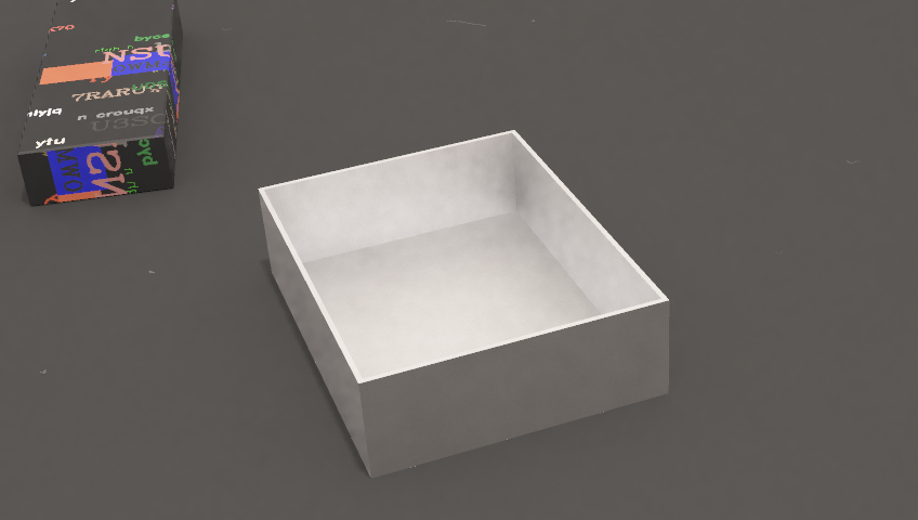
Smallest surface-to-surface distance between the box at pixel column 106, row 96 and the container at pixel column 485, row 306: 0.084 metres
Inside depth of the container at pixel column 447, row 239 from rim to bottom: 0.034 metres
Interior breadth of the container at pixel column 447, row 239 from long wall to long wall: 0.096 metres
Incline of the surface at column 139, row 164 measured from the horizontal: 90°
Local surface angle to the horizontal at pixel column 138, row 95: 0°
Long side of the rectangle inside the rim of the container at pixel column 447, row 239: 0.125 metres
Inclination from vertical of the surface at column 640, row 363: 0°
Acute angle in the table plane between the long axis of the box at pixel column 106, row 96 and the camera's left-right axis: 82°
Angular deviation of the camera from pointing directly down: 58°
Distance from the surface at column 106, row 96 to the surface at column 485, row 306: 0.215 metres
